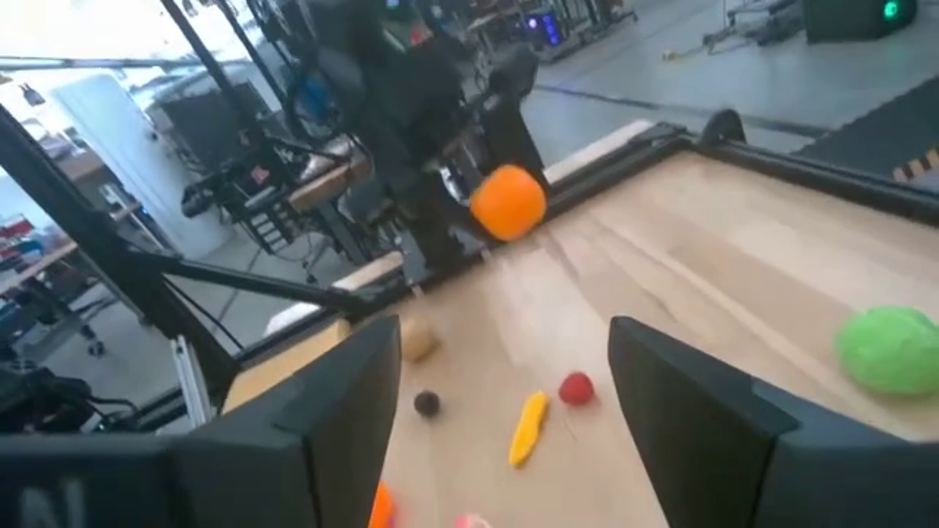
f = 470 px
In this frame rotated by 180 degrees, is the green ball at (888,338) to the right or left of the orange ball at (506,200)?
left
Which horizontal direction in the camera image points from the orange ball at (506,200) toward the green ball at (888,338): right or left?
right
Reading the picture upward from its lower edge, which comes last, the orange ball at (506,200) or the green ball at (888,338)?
the orange ball
